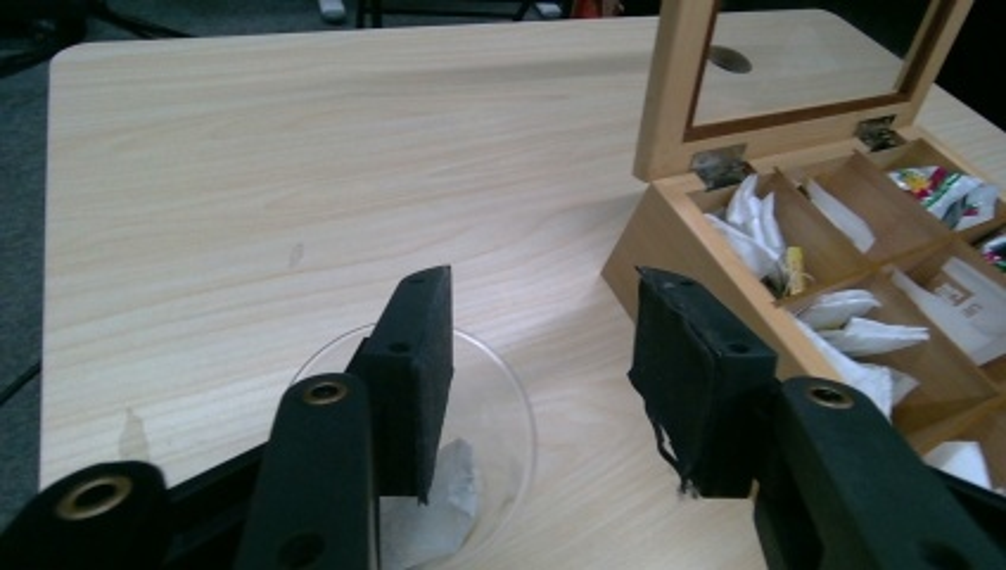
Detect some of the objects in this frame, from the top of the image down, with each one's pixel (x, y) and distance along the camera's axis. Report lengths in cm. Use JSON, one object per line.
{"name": "wooden tea box", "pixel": [805, 100], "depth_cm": 29.3}
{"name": "white tea bag", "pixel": [743, 207], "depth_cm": 25.5}
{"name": "white tea bag", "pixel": [855, 229], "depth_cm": 28.2}
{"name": "white tea bag", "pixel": [774, 238], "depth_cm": 23.8}
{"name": "colorful candy wrapper", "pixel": [995, 250], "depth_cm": 27.3}
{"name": "white tea bag", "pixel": [762, 262], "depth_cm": 23.4}
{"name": "white tea bag", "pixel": [978, 298], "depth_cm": 25.9}
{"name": "white tea bag", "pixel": [831, 309], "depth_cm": 23.4}
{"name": "white tea bag", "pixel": [857, 336], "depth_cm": 22.1}
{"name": "clear glass bowl", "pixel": [489, 409], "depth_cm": 24.6}
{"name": "white tea bag", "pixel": [962, 459], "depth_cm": 20.3}

